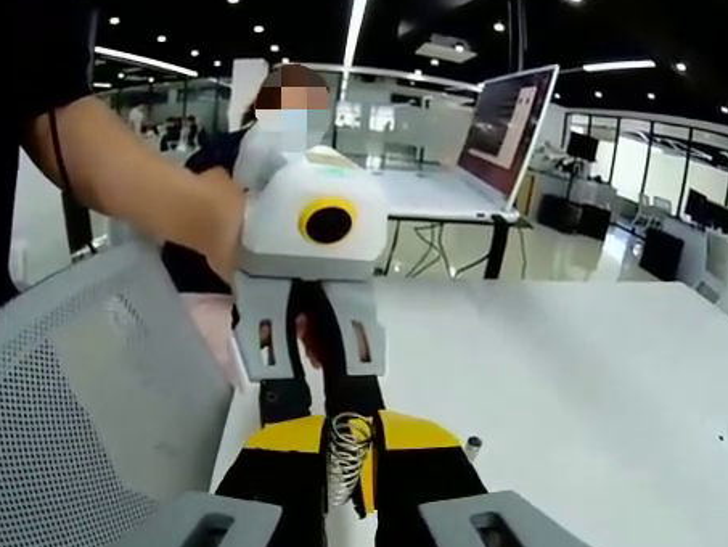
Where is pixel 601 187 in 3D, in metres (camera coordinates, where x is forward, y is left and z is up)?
(4.303, -3.787, 1.317)

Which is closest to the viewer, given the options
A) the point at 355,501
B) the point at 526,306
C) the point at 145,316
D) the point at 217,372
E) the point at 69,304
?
the point at 355,501

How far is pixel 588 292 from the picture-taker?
24.76 inches

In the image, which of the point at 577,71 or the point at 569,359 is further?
the point at 577,71

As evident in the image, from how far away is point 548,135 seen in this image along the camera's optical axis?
5135mm

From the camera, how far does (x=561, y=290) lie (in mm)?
626

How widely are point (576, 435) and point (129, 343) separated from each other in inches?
16.56

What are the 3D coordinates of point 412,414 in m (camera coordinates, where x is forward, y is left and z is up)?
(0.310, -0.048, -0.137)

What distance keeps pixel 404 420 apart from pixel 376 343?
3.01 inches

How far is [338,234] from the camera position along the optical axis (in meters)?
0.161

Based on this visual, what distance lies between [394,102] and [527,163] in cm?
558.1

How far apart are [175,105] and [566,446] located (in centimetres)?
638.5

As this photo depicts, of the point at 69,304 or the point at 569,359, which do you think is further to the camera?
the point at 569,359

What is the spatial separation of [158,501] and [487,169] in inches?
25.73

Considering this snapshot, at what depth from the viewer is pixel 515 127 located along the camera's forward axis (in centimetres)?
49.4

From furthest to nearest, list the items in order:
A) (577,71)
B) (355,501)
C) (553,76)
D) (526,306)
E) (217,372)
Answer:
(577,71), (526,306), (553,76), (217,372), (355,501)

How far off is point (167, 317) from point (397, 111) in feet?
19.005

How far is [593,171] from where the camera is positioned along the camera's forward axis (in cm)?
467.0

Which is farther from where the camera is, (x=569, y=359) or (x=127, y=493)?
(x=569, y=359)

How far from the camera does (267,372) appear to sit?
0.150 metres

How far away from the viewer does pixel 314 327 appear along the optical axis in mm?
197

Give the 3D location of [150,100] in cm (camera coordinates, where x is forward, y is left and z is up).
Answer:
(453.8, 370.2, 304.0)

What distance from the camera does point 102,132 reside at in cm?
21.4
